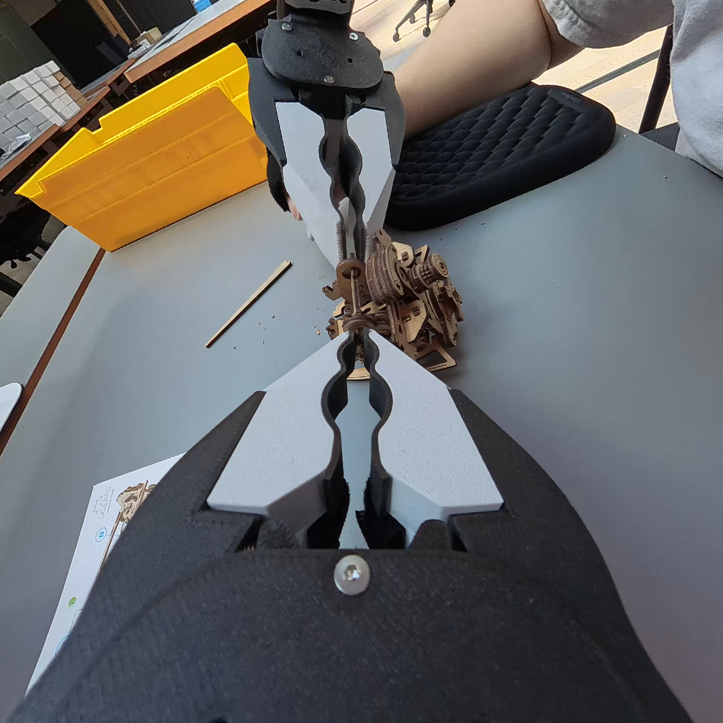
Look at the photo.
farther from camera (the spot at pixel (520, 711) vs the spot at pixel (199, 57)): The spot at pixel (199, 57).
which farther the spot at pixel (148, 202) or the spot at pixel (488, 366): The spot at pixel (148, 202).
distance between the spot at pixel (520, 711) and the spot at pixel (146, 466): 0.24 m.
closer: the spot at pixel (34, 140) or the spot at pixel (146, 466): The spot at pixel (146, 466).
